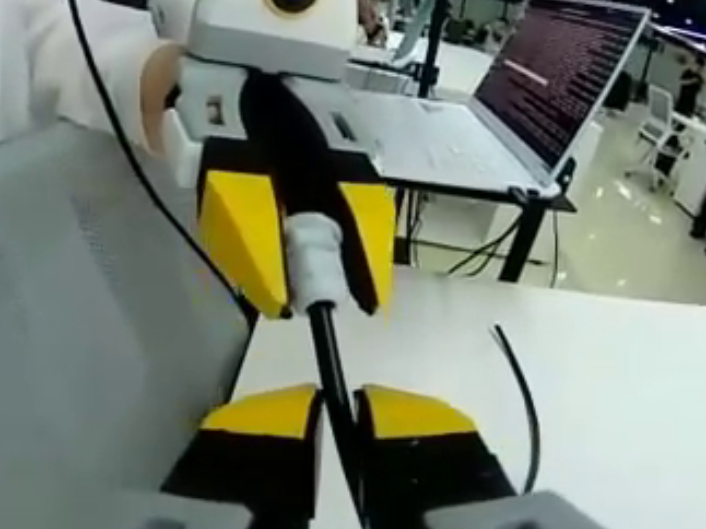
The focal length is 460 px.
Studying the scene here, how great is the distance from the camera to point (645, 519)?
0.305 meters

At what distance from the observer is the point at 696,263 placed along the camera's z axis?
8.378 feet

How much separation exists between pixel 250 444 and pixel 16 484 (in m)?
0.209

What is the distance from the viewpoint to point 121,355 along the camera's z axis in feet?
0.923

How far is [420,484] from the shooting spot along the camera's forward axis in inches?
2.86

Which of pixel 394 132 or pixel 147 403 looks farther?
pixel 394 132

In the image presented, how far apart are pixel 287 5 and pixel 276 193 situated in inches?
3.77

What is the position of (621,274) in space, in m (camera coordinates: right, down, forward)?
(1.493, 0.110, 2.270)

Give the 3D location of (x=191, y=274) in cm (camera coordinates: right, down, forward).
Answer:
(-13.3, 1.1, 36.6)

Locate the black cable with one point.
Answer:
(331, 392)

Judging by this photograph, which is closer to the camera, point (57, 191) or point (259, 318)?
point (57, 191)

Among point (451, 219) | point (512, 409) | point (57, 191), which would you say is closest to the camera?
point (57, 191)

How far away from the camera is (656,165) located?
3.821 meters

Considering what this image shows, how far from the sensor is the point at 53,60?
23.0 cm

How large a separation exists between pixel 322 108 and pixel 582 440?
0.389 meters

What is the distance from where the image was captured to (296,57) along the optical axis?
19.4cm

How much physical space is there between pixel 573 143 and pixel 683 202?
407.0 cm

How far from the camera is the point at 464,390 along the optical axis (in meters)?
0.428
